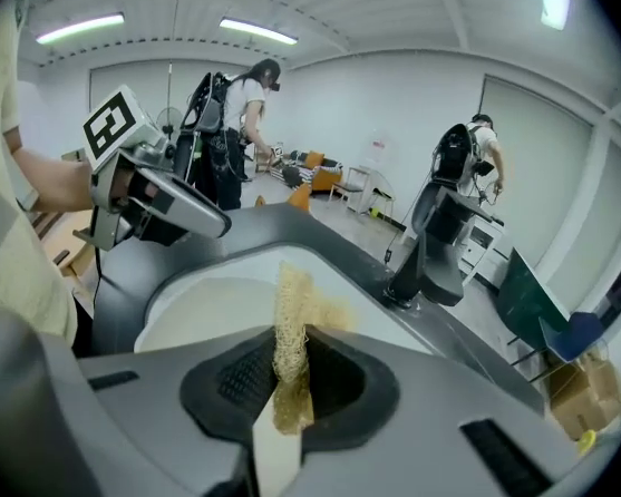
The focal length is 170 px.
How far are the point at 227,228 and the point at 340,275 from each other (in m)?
0.21

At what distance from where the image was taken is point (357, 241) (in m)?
2.05

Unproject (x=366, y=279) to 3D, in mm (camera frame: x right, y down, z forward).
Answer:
(100, 55, 292)

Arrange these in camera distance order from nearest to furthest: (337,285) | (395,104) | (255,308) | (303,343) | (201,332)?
(303,343), (201,332), (255,308), (337,285), (395,104)

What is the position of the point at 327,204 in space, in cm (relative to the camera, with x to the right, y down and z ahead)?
(29.7, -76.8, 286.9)

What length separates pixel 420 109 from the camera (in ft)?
5.76

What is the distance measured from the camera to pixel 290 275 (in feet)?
0.39

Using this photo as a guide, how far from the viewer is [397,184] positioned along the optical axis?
7.739 ft

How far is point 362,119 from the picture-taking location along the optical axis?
2.42m

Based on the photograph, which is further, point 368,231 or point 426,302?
point 368,231

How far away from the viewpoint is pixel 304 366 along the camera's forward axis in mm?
88

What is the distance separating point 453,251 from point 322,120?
151.73 inches

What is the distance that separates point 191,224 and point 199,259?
0.461 ft

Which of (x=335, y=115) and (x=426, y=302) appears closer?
(x=426, y=302)

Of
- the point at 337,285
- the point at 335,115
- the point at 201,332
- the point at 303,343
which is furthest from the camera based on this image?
the point at 335,115

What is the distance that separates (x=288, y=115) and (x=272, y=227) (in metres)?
4.64

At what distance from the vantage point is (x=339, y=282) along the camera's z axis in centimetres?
30.2

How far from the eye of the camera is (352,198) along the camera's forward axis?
2686 millimetres

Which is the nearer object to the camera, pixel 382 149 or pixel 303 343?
pixel 303 343

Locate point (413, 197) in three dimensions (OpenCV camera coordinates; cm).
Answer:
(152.8, -74.0, 224.5)

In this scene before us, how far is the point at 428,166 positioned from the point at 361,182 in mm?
1022

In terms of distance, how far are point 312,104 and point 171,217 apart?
167.50 inches

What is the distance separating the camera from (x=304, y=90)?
117.77 inches
